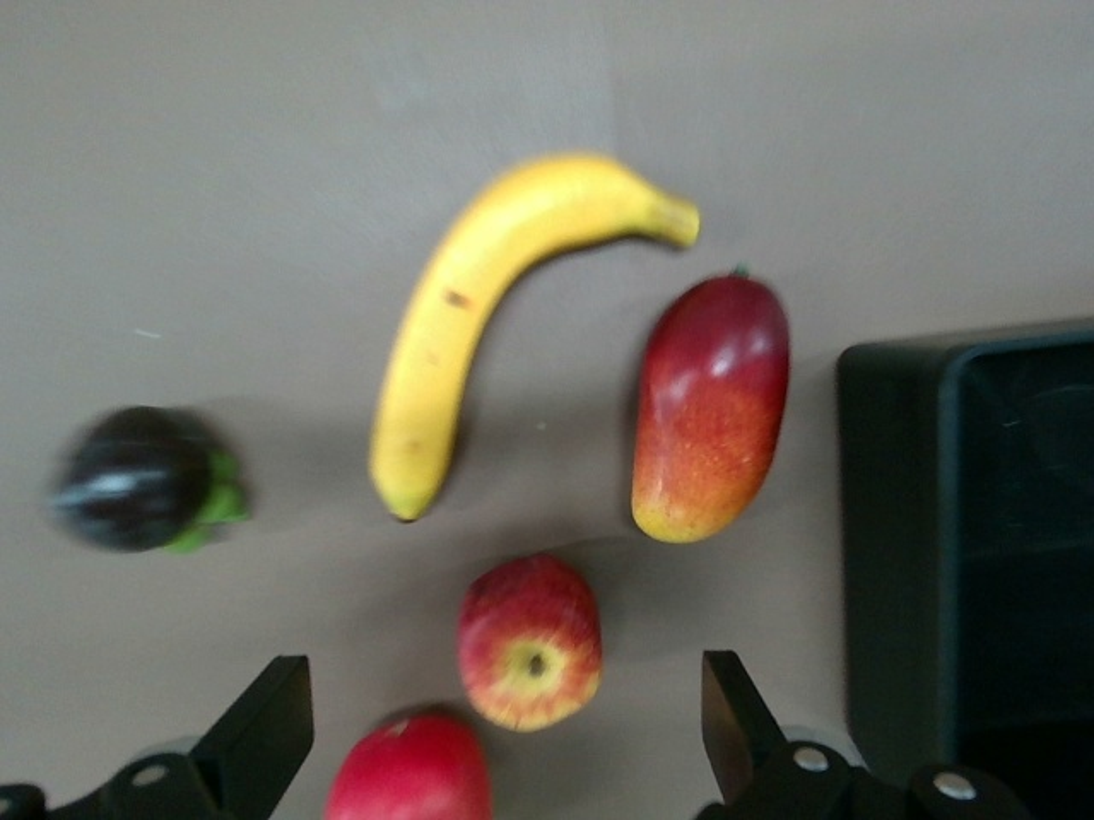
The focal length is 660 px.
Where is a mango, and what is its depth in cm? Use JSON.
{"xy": [710, 410], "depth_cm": 26.8}
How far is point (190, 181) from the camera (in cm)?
29.2
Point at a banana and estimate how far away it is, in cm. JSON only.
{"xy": [477, 308], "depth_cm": 27.6}
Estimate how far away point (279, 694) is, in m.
0.133
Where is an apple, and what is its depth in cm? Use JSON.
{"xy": [532, 641], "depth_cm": 27.8}
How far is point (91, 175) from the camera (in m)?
0.290
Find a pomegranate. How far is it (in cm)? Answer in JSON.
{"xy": [405, 771], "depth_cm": 29.6}
